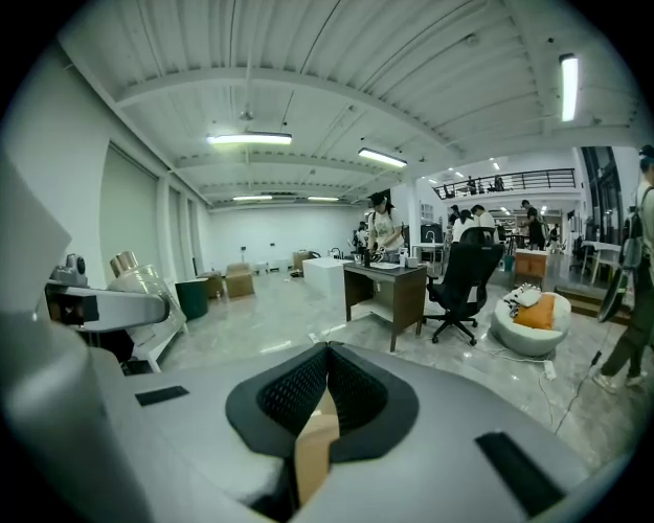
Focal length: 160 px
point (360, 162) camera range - 3.6 metres
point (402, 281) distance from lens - 1.2 metres
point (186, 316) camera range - 2.0 metres
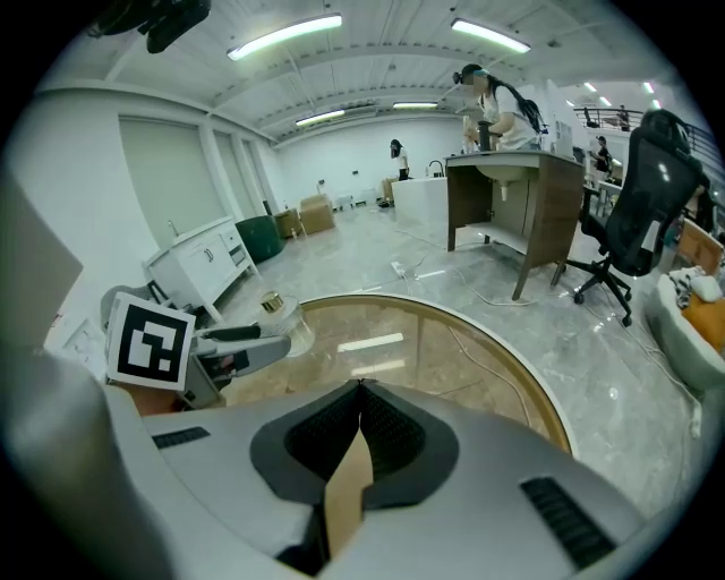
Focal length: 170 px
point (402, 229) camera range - 2.2 metres
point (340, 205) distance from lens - 5.1 metres
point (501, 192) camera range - 1.0 metres
